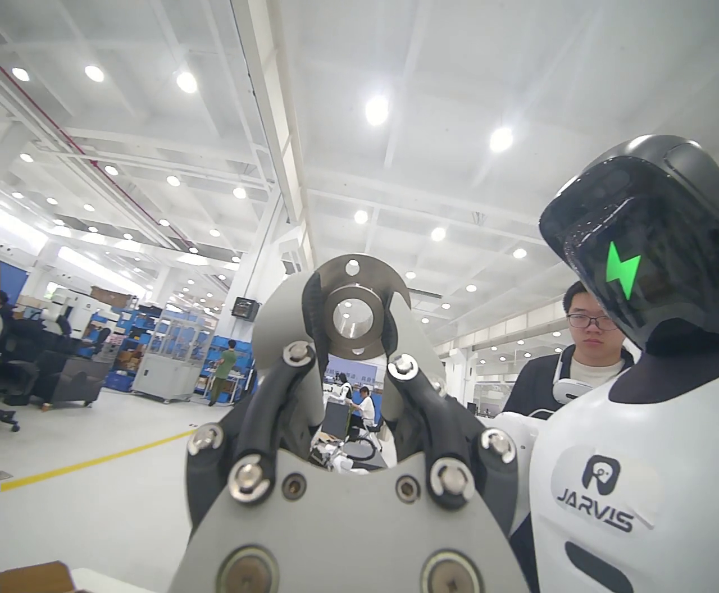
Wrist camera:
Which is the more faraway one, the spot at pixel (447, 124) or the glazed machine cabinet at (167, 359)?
glazed machine cabinet at (167, 359)
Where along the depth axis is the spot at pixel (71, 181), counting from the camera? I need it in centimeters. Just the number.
615.0
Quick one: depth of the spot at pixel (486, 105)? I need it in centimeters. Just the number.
362.7
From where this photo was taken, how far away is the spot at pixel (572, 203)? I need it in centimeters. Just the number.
30.4
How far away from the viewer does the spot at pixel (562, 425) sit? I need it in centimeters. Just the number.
29.0
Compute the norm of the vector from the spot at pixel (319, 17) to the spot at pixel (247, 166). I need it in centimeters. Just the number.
292.6
